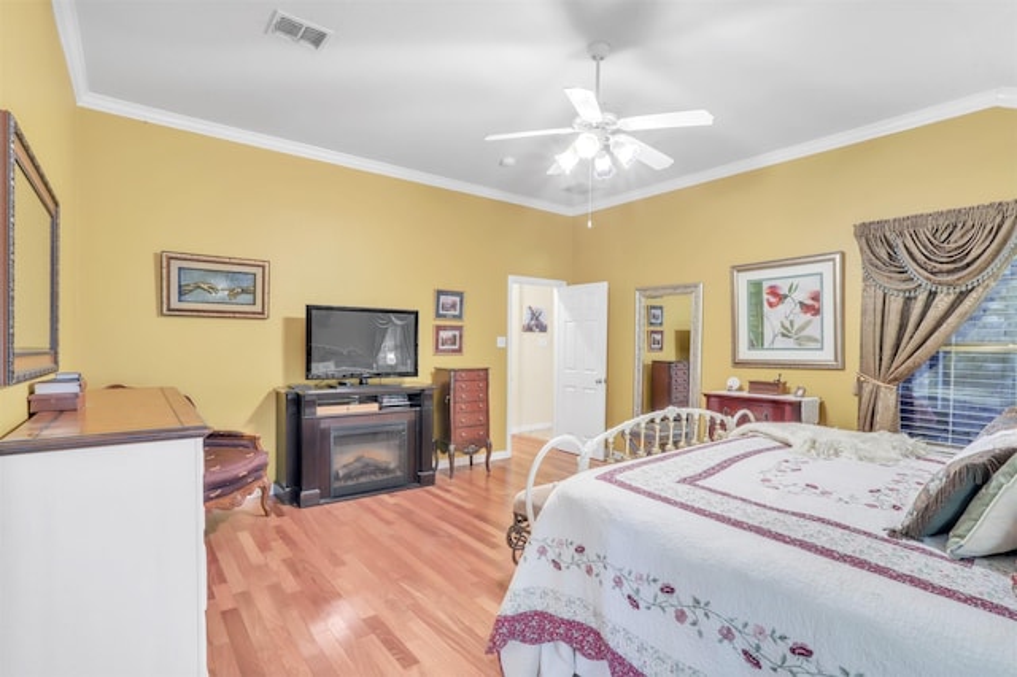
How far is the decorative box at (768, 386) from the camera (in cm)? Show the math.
Endpoints: (747, 387), (788, 387)
Physical size ≈ 32.3 cm
Apparent size = 788 − 747 = 41 px
Focal length ≈ 500 px
Depth = focal length × physical size ÷ apparent size = 500 × 32.3 ÷ 41 = 393.9 cm
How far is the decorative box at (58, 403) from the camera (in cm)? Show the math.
Endpoints: (28, 404), (81, 402)
Physical size ≈ 19.7 cm
Apparent size = √((81 − 28)² + (404 − 402)²) = 53 px
Depth = focal length × physical size ÷ apparent size = 500 × 19.7 ÷ 53 = 185.8 cm
